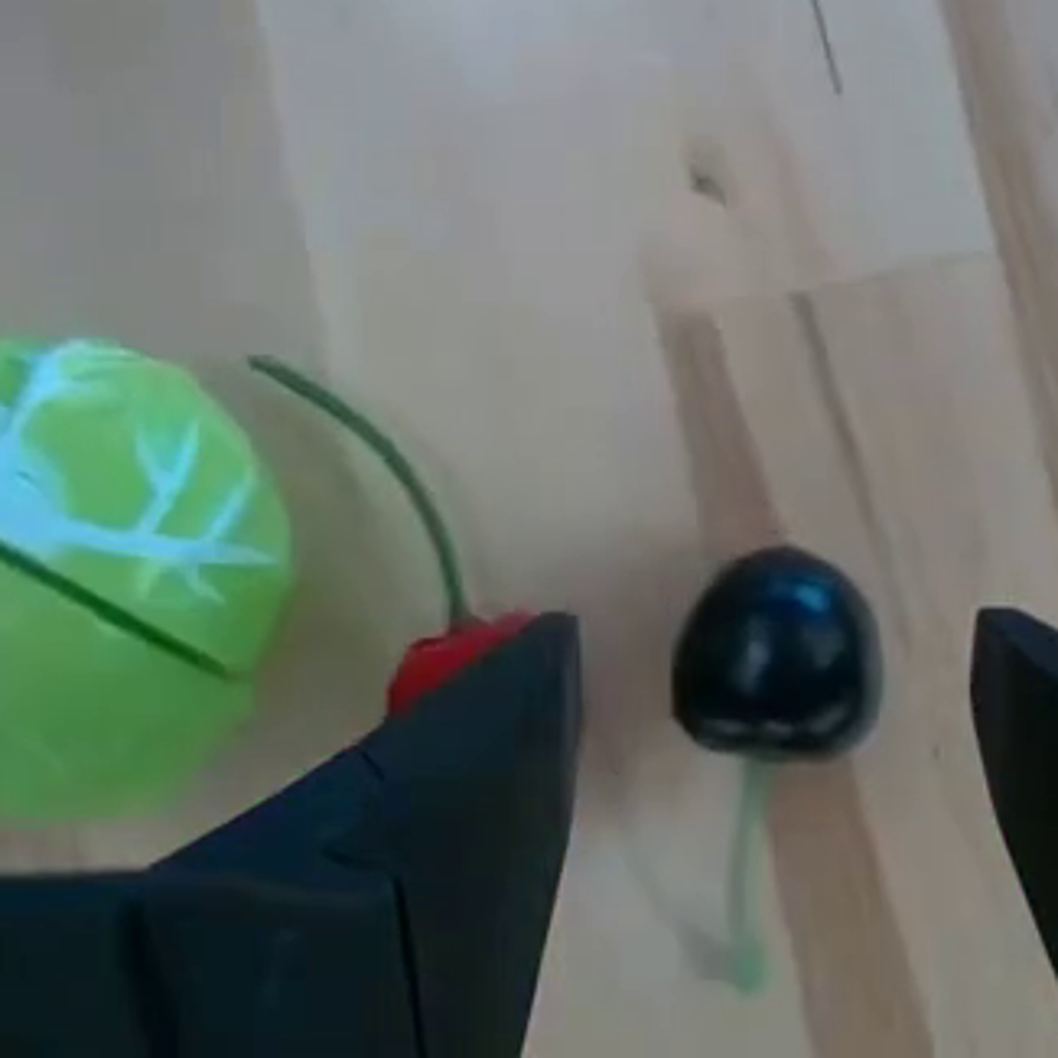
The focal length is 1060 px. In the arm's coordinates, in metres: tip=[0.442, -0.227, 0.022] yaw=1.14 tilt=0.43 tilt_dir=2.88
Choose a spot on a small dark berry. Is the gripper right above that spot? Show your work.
Small dark berry: pixel (773, 659)
Going straight down, the gripper lands at: (788, 645)
Gap right in the image ≈ -0.001 m
Gap up in the image ≈ -0.002 m
Image right, in the arm's axes = (cos(yaw), sin(yaw)) = (cos(1.14), sin(1.14)) = (0.418, 0.909)
Image up, in the arm's axes = (-sin(yaw), cos(yaw)) = (-0.909, 0.418)
Move = gap right × image right + gap up × image up = -0.001 × (0.418, 0.909) + (-0.002) × (-0.909, 0.418) = (0.001, -0.002) m
Goal = tip + move = (0.442, -0.227) + (0.001, -0.002) = (0.443, -0.229) m
Length of the move = √(0.001² + (-0.002)²) = 0.002 m
Lined up (within 0.02 m)? 0.002 < 0.02, so yes
